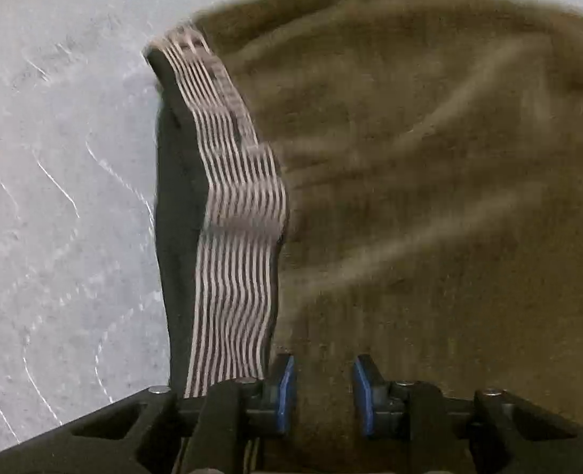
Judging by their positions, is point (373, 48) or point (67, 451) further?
point (373, 48)

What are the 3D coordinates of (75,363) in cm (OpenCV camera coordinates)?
(-10.5, 5.7, 16.2)

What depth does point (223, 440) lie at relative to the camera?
7.1cm

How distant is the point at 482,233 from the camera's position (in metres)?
0.180

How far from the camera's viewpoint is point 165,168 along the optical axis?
0.201 metres

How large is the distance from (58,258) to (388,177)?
0.176 metres

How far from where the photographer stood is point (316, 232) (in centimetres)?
18.1

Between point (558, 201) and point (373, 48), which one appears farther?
point (373, 48)

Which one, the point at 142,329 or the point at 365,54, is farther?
the point at 365,54

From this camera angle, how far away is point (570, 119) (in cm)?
20.7

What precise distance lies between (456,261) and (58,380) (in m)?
0.200

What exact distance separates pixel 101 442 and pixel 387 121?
7.58 inches

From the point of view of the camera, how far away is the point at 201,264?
0.165 meters

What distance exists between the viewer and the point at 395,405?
0.314ft

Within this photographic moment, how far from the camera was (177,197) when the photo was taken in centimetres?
18.8

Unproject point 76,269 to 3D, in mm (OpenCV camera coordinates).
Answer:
(-110, 14, 181)

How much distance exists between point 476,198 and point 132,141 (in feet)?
0.632
